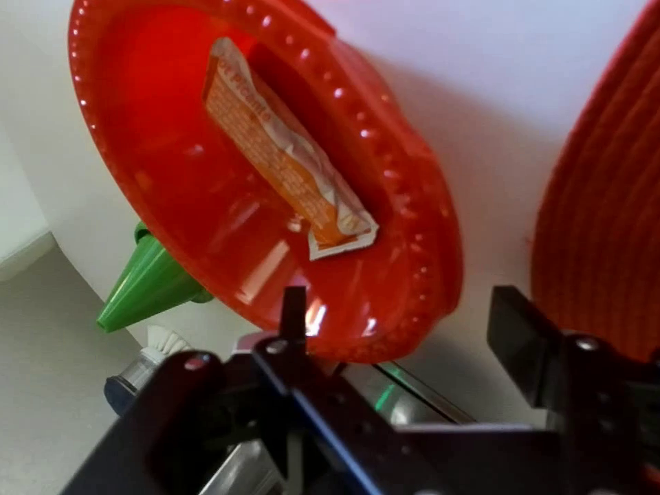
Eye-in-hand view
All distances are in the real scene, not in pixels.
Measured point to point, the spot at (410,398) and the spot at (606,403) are 4.7 inches apart.
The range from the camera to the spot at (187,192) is 8.4 inches.
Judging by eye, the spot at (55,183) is 16.4 inches from the camera.
